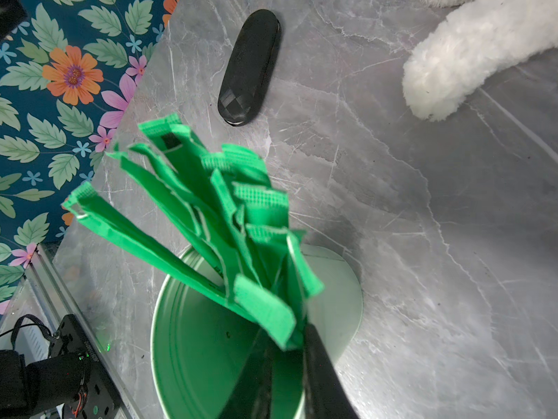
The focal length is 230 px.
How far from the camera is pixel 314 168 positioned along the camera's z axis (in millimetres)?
287

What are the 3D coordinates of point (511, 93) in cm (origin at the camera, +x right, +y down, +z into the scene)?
(21.8, -10.2, 21.5)

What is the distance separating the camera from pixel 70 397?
35.7cm

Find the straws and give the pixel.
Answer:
(188,203)

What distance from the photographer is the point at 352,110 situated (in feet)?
0.915

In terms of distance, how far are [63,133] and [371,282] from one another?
657mm

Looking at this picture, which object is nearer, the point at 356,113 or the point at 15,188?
the point at 356,113

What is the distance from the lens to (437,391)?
0.661 ft

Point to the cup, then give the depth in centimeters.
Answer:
[195, 344], 15.9 centimeters

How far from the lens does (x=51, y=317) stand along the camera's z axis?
465 millimetres

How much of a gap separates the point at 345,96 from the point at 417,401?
0.981 ft

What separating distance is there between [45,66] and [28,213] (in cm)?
28.9

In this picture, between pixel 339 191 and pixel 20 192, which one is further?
pixel 20 192

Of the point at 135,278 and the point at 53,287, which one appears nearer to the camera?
the point at 135,278

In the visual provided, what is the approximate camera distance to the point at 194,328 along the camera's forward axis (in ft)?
0.529

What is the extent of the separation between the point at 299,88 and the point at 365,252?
21.8cm

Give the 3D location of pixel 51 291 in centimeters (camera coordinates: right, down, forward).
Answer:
(-46.6, 15.6, 48.6)

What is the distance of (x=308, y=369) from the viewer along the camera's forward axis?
7.2 centimetres

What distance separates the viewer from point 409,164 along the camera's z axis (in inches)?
9.54
